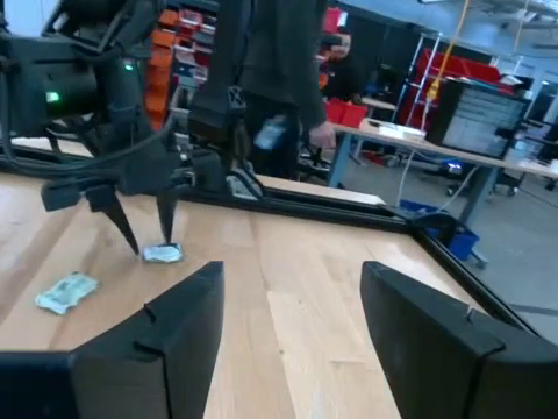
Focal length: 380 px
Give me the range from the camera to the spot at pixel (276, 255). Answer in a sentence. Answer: The spot at pixel (276, 255) has a depth from the camera of 1.6 ft.
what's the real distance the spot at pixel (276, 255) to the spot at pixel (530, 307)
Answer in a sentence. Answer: The distance of the spot at pixel (276, 255) from the spot at pixel (530, 307) is about 8.4 ft.
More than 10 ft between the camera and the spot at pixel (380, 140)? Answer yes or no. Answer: No.
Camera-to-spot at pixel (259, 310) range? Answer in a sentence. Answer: The distance between the lens and the spot at pixel (259, 310) is 1.3 ft.
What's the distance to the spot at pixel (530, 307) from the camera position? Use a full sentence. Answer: The distance from the camera to the spot at pixel (530, 307) comes out to 8.0 ft.
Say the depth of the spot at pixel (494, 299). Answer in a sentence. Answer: The spot at pixel (494, 299) has a depth from the camera of 1.7 ft.
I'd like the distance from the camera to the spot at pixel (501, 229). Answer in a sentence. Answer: In this image, the depth of the spot at pixel (501, 229) is roughly 12.4 ft.
